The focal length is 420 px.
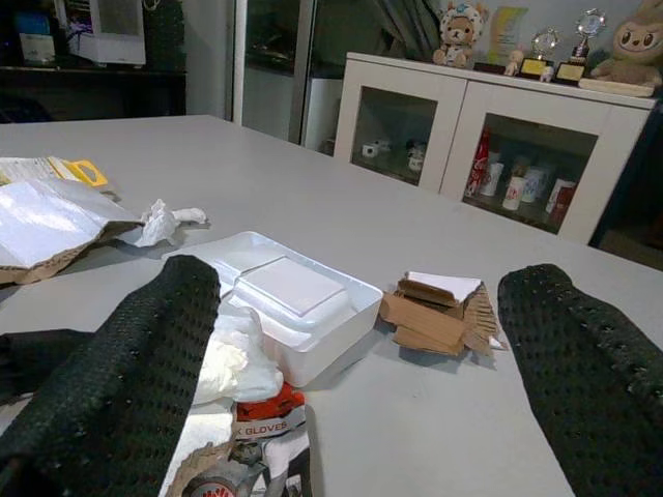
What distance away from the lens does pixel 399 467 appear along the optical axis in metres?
0.23

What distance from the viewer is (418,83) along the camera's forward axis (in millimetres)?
1011

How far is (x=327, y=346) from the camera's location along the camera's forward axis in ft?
0.91

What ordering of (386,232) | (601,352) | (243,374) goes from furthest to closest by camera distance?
(386,232) → (243,374) → (601,352)

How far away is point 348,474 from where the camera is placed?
0.22 meters

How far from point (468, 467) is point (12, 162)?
0.48 meters

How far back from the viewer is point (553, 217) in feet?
3.14

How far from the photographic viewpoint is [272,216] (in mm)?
497

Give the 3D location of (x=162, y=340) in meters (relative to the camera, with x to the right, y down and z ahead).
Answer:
(-0.027, 0.016, 0.068)

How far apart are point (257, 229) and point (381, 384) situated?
0.788 feet

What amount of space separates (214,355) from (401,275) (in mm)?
243

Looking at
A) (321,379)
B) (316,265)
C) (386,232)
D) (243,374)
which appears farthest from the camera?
(386,232)

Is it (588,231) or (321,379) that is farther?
(588,231)

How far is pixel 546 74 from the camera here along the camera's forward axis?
1.05 metres

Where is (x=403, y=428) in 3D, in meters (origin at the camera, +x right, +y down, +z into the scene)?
(0.045, 0.109, 0.249)

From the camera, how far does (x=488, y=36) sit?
1.14 metres

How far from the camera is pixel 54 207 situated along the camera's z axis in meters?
0.36

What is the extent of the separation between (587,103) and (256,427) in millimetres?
898

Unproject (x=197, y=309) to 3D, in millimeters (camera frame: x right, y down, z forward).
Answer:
(-26, 13, 83)

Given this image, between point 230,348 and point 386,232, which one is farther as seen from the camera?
point 386,232

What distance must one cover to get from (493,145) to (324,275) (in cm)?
79.7

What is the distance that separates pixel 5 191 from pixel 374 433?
0.37m

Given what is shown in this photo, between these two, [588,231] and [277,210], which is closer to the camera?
[277,210]
